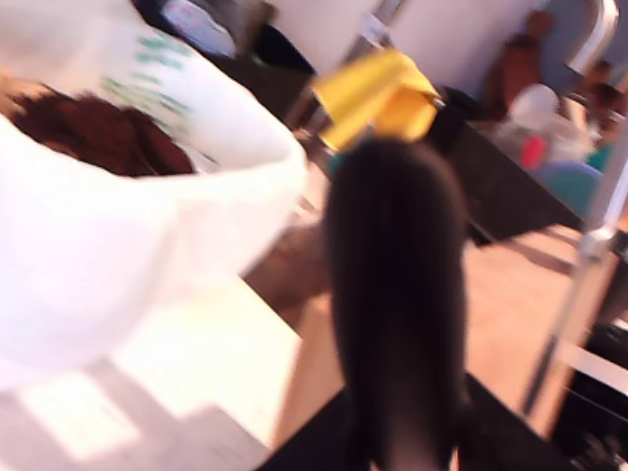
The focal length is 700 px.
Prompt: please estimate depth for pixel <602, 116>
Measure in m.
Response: ~1.293m.

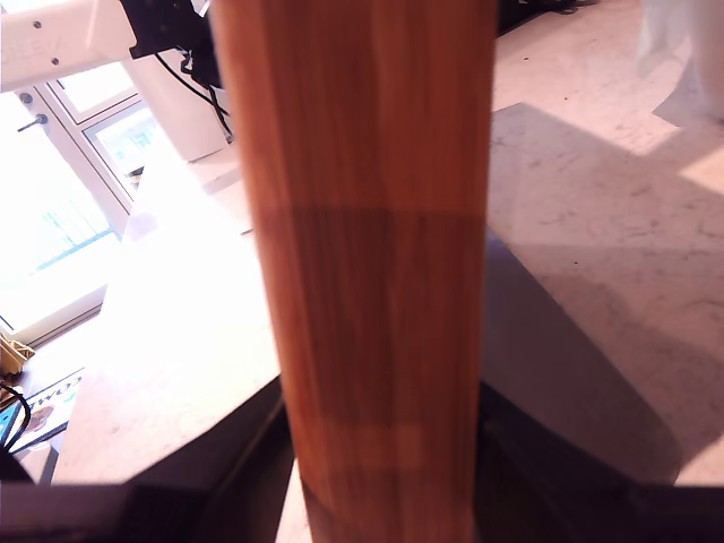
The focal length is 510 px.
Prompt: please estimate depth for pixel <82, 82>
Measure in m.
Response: ~2.438m.

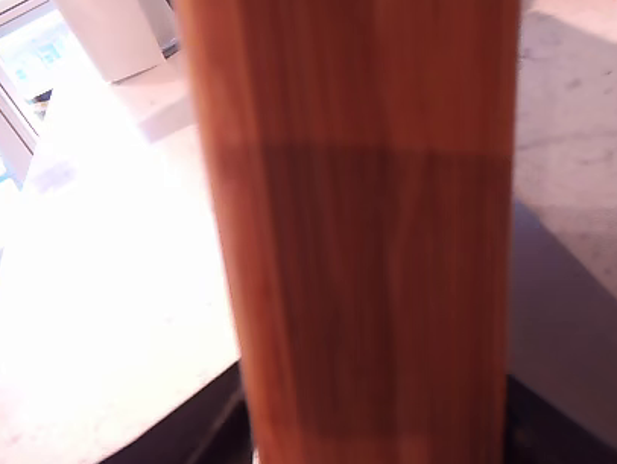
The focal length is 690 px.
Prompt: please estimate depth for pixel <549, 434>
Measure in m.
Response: ~0.097m.

